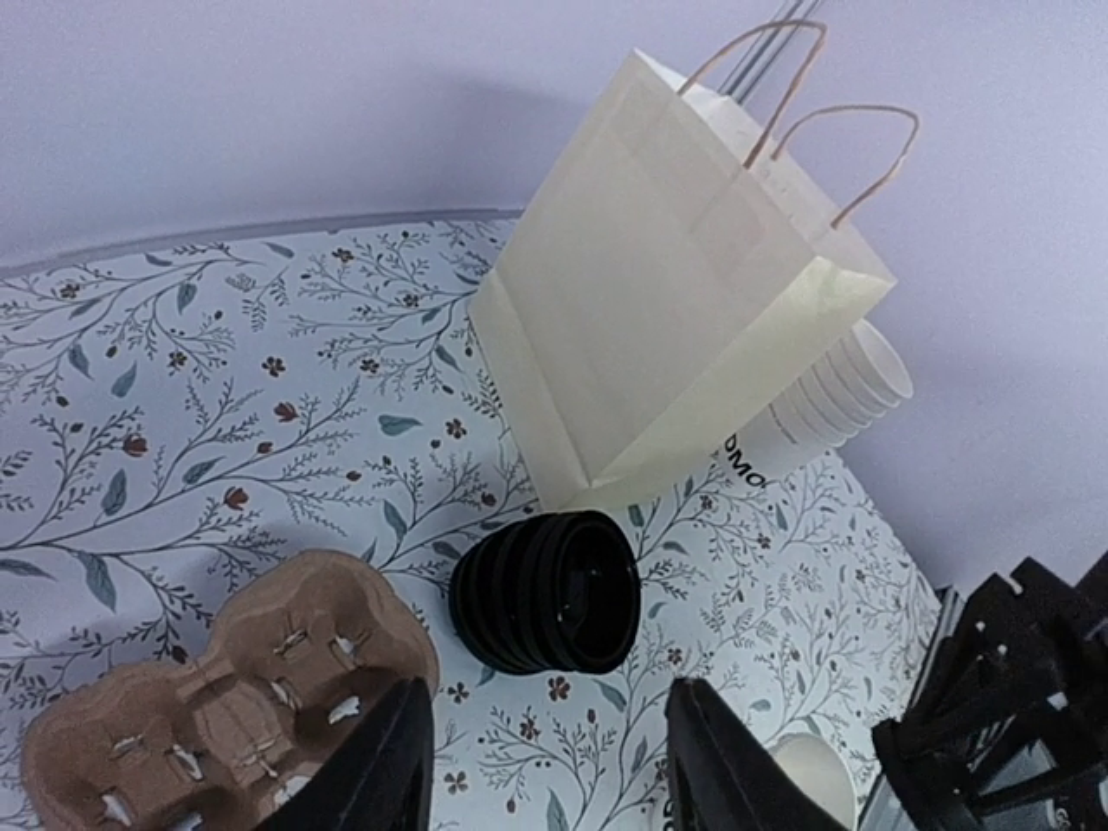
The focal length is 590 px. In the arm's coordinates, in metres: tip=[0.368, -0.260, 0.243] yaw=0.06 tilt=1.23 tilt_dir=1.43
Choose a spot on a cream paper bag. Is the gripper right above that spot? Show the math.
Cream paper bag: at (679, 272)
Going straight down, the gripper lands at: (328, 777)
Error right in the image: about 0.103 m
Error up in the image: about 0.242 m
Image right, in the arm's axes = (cos(yaw), sin(yaw)) = (cos(0.06), sin(0.06)) = (0.998, 0.060)
Image up, in the arm's axes = (-sin(yaw), cos(yaw)) = (-0.060, 0.998)
Move = error right * image right + error up * image up = 0.103 * (0.998, 0.060) + 0.242 * (-0.060, 0.998) = (0.088, 0.248) m
Target = tip + move = (0.368, -0.260) + (0.088, 0.248) = (0.456, -0.012) m
Distance to move = sqrt(0.088^2 + 0.248^2) = 0.263 m
Lined up (within 0.02 m)? 0.263 >= 0.02, so no
